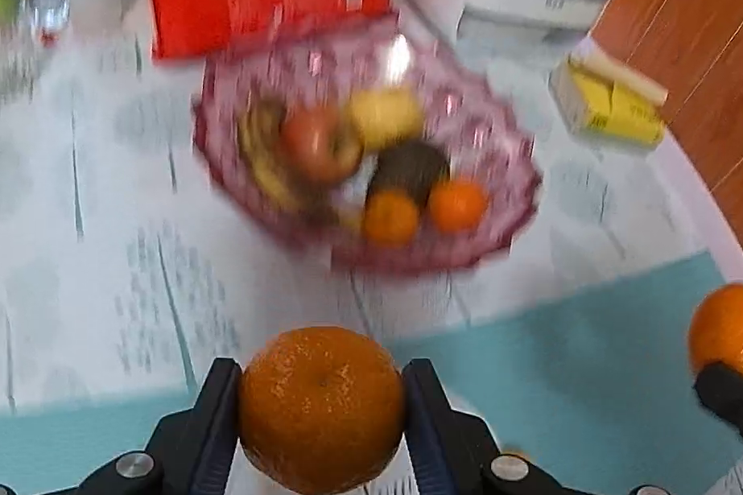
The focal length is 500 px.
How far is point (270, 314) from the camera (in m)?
0.345
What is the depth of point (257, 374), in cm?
10.6
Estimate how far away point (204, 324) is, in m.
0.333
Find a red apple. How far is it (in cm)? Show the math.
Position in the image: (319, 140)
Edge pixels: (303, 106), (340, 182)
Size in pixels = √((340 − 303)² + (182 − 106)²) = 85 px
Real size ≈ 6.5 cm
Depth = focal length × real size / size in pixels = 500 × 6.5 / 85 = 38.2 cm
